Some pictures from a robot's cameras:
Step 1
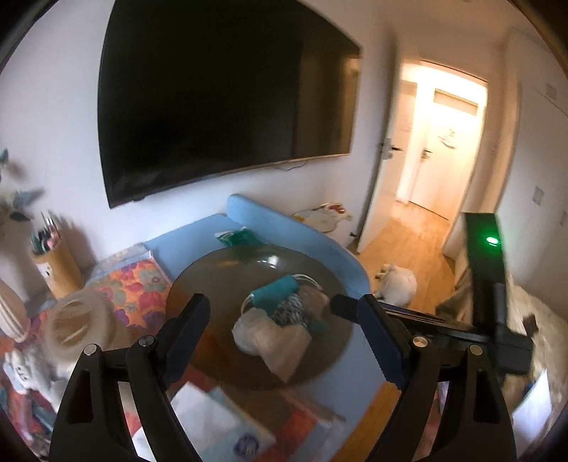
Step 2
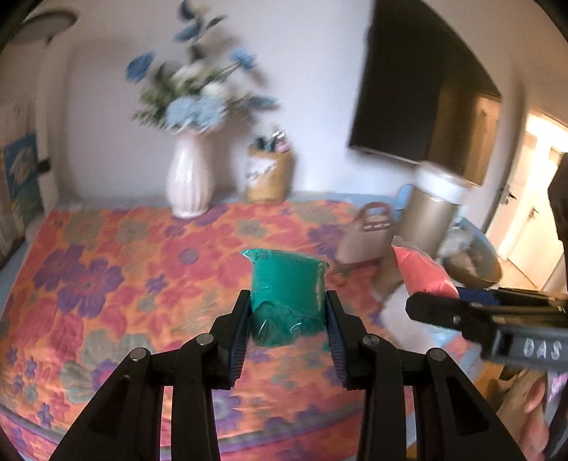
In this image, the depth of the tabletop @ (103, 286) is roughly 0.22 meters.
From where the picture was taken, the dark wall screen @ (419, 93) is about 0.46 meters away.
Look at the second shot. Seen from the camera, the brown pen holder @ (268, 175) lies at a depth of 0.47 meters.
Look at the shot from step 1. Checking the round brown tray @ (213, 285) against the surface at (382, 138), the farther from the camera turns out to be the surface at (382, 138).
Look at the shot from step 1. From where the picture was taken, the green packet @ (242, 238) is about 0.53 meters away.
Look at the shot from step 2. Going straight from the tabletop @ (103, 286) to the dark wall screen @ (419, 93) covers 0.79 meters.
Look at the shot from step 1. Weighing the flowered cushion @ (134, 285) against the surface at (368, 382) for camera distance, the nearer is the surface at (368, 382).
